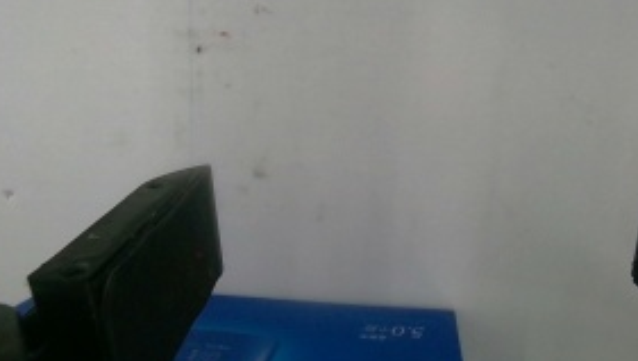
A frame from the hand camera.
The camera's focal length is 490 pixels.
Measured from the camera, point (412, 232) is 11.1 in away.
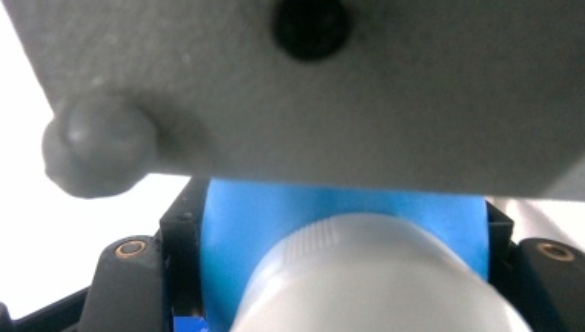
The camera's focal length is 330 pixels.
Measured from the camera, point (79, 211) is 11.9 in away.
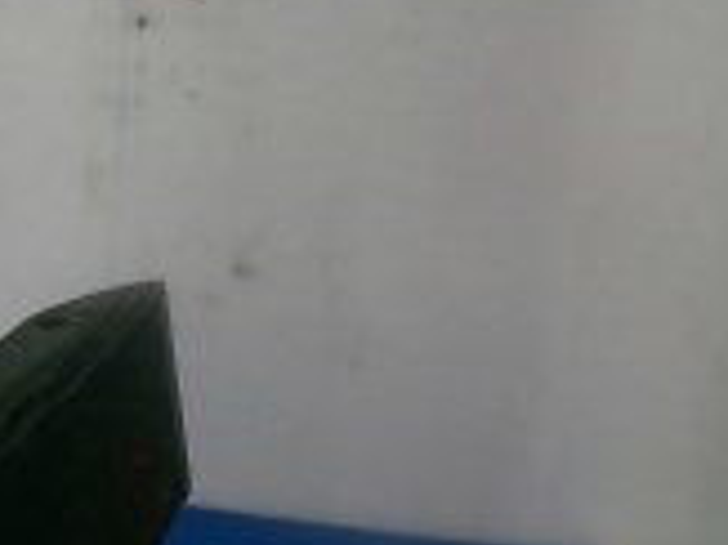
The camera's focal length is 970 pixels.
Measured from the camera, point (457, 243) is 11.0 in away.
